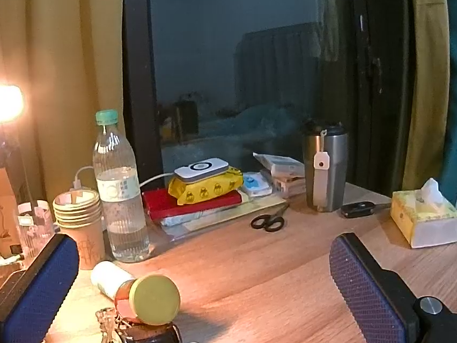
Scanning this image left to right, as in English, would you reach the white bottle at (115, 162) after or before the centre? Answer: before
In a depth image where larger numbers mean farther from the camera, which would have the smaller value, the yellow lid or the white bottle at (115, 162)? Answer: the yellow lid
To make the white bottle at (115, 162) as far from the camera as the yellow lid, which way would the white bottle at (115, 162) need to move, toward the camera or away from the camera? Answer: toward the camera
If a loop walks image rows from top to bottom, which of the yellow lid or the white bottle at (115, 162) does it hit last? Answer: the yellow lid
